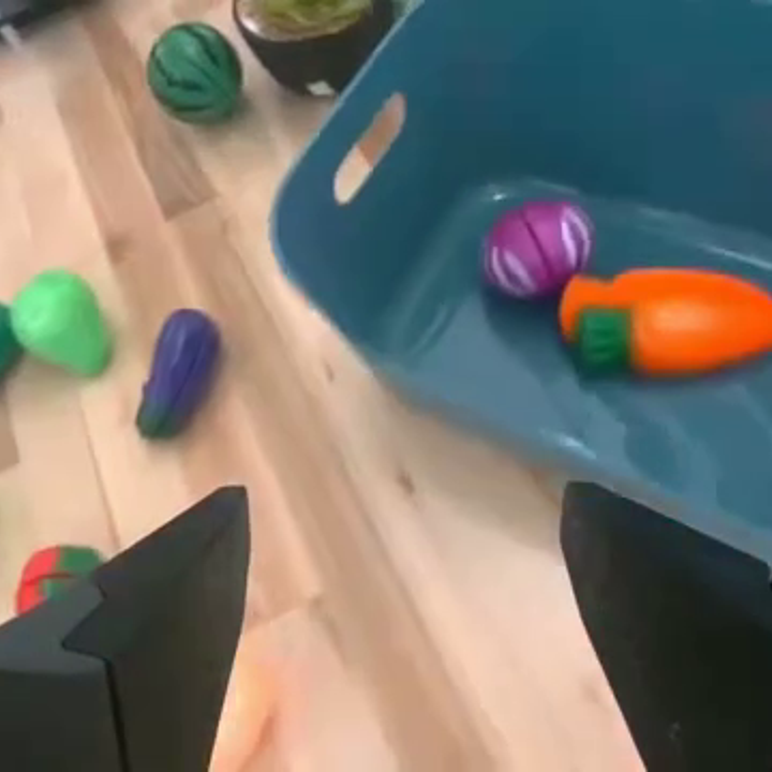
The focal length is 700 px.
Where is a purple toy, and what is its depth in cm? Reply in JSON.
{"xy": [537, 245], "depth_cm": 33.4}
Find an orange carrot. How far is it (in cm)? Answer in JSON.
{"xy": [678, 318], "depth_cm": 30.8}
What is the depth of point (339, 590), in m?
0.326
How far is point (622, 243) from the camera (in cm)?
36.5
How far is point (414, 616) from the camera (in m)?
0.313
